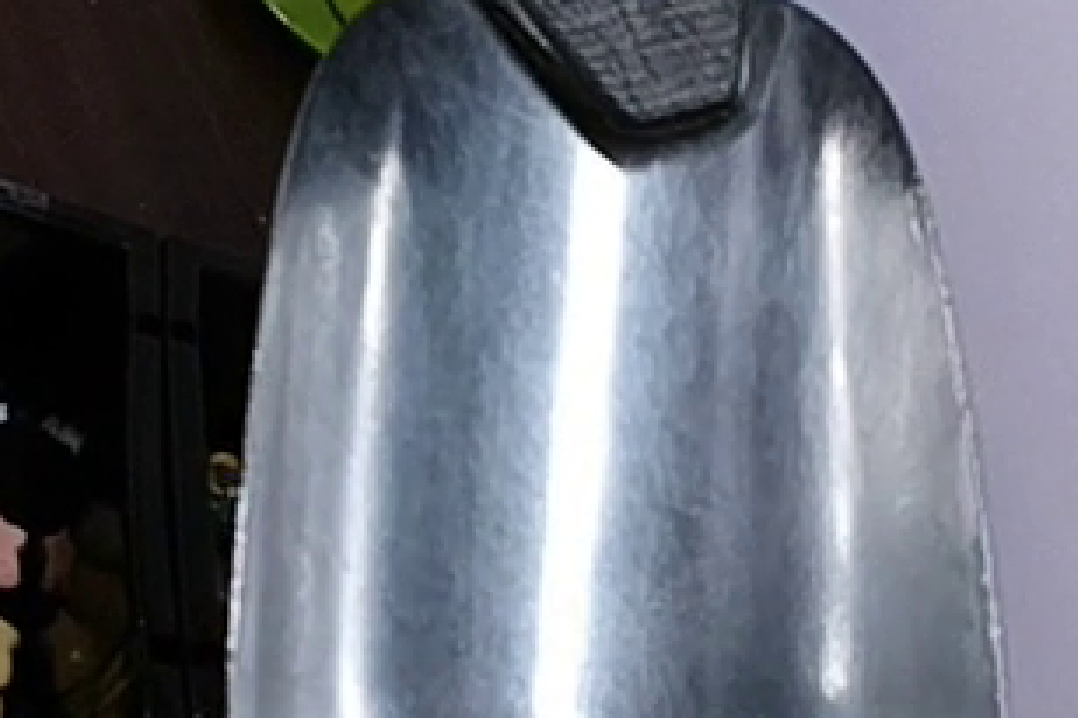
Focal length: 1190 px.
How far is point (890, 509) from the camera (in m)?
0.101
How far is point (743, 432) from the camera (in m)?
0.111
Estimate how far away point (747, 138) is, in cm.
11.5
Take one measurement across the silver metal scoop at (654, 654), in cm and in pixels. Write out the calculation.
Physical size ≈ 5.9 cm
Opposite edges: (236, 628), (998, 677)
Size in pixels = √((998 − 236)² + (677 − 628)²) = 764 px
